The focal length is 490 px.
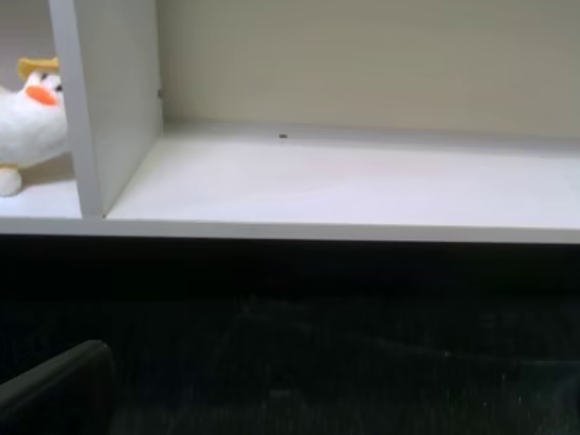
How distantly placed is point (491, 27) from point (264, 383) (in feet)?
1.232

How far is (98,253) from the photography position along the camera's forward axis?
1.504 ft

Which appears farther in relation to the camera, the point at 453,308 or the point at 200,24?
the point at 200,24

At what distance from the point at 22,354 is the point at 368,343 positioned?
235 millimetres

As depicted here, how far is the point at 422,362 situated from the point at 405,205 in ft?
0.367

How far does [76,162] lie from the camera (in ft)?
0.972

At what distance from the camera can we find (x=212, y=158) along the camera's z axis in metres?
0.403

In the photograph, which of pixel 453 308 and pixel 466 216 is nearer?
pixel 466 216

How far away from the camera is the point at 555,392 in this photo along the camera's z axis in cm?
31.3

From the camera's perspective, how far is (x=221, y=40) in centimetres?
45.3

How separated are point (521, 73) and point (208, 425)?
41.9cm

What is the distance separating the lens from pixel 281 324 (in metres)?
0.374

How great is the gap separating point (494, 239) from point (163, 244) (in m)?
0.301

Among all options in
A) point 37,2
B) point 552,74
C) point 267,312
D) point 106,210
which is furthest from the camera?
point 552,74

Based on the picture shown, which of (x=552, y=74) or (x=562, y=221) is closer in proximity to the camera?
(x=562, y=221)

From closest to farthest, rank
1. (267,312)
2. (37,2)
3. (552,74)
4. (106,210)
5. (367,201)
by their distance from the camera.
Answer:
(106,210), (367,201), (267,312), (37,2), (552,74)

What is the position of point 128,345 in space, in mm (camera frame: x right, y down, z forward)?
(-110, 88, 354)

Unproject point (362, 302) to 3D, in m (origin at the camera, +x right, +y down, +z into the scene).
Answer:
(0.061, 0.070, 0.398)

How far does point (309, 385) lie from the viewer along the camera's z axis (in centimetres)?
32.1

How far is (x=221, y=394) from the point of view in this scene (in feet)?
1.036

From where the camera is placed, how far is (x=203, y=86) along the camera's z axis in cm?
47.4

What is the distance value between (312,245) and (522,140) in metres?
0.245

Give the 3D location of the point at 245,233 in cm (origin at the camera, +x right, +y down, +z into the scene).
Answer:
(-2.7, 1.0, 31.1)
